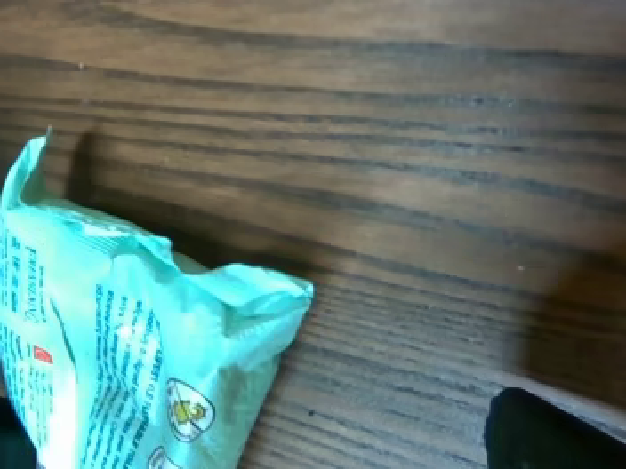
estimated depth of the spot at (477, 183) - 0.109 meters
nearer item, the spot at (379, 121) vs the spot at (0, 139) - The spot at (379, 121)
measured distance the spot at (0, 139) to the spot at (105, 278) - 0.063 meters
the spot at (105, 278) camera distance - 0.123 meters
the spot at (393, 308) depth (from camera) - 0.121 meters
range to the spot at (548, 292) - 0.110 meters
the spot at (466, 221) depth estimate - 0.112 meters
